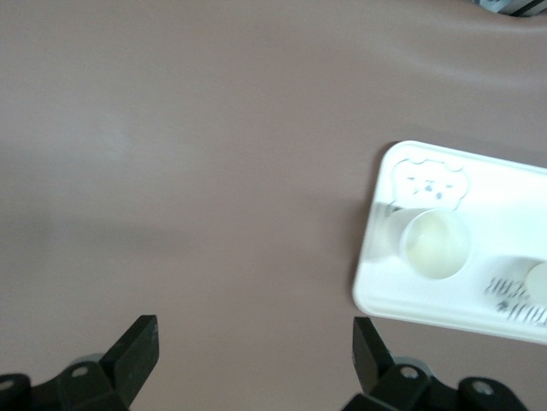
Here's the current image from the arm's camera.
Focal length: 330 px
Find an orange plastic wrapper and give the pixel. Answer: orange plastic wrapper not visible
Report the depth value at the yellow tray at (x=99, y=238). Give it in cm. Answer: no yellow tray visible
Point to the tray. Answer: (x=504, y=183)
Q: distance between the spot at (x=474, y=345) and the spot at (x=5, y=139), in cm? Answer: 64.1
